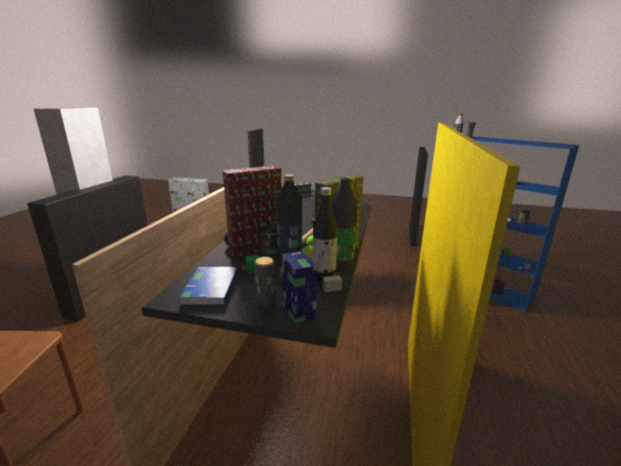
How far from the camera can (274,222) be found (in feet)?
4.264

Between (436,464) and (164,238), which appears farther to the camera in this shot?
(164,238)

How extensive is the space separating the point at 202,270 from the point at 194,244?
1.442 ft

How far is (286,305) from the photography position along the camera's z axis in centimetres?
95.3

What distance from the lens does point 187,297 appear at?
0.972m

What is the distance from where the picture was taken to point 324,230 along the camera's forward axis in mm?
1029

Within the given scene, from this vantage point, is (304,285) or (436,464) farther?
(436,464)

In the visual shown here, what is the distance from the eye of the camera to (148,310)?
3.154 ft

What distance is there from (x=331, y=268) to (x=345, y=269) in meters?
0.106

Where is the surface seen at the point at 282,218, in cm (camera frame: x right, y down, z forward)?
(-9.5, -4.8, 115.6)

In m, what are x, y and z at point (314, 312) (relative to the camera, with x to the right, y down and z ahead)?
(0.011, 0.212, 0.916)

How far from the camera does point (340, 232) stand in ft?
3.687

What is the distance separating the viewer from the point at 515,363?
2033 millimetres

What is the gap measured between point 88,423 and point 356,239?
1549 mm

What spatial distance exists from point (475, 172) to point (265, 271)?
590mm

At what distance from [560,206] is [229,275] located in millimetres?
2390

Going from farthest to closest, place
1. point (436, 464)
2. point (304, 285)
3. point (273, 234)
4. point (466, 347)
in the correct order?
point (273, 234)
point (436, 464)
point (304, 285)
point (466, 347)

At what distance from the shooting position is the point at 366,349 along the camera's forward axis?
2.136m

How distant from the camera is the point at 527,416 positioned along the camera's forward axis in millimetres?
1690

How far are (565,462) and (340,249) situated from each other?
55.34 inches

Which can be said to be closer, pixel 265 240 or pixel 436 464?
pixel 436 464

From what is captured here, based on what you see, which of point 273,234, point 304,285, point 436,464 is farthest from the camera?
point 273,234

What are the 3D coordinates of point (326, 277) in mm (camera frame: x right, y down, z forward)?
(49, 137, 1051)
